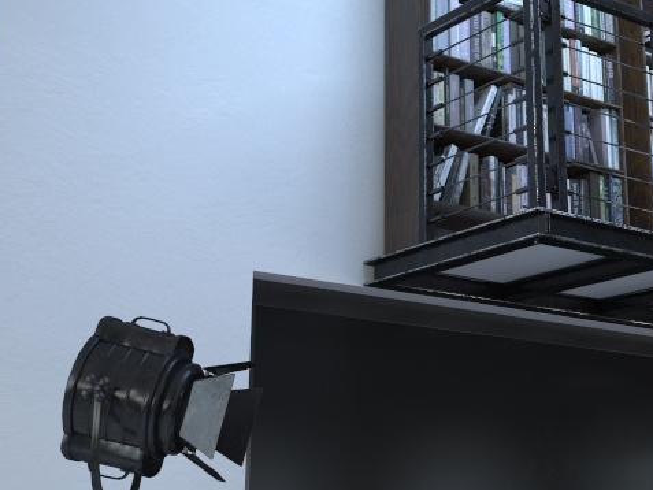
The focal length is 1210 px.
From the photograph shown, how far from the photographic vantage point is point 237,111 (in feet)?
14.2

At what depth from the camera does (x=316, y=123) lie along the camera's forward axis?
451cm

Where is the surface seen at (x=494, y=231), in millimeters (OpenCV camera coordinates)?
(549, -42, 3935)

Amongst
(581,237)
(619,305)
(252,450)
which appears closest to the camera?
(581,237)

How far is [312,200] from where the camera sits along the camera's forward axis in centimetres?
443

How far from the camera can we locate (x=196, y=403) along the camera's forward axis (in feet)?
10.1

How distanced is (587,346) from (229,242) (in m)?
1.84

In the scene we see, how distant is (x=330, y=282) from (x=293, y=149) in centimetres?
50

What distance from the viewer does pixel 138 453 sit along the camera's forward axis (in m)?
3.12

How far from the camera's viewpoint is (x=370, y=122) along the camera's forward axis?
4.65 metres

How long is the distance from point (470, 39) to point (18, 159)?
5.91ft

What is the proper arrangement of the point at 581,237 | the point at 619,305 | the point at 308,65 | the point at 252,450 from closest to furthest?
the point at 581,237, the point at 252,450, the point at 308,65, the point at 619,305

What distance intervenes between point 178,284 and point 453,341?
1.27m

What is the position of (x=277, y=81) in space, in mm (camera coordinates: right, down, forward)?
(-181, -601, 4448)

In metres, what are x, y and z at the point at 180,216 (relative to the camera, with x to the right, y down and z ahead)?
(-0.49, -0.10, 4.12)

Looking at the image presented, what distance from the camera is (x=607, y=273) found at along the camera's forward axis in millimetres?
4290

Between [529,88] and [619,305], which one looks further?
[619,305]

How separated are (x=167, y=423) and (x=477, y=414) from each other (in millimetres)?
2000

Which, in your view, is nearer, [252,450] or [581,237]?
[581,237]

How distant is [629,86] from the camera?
5.24 metres

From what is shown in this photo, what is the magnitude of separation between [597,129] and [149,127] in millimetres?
1941

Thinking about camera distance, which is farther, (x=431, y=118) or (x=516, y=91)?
(x=516, y=91)

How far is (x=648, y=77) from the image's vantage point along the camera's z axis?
205 inches
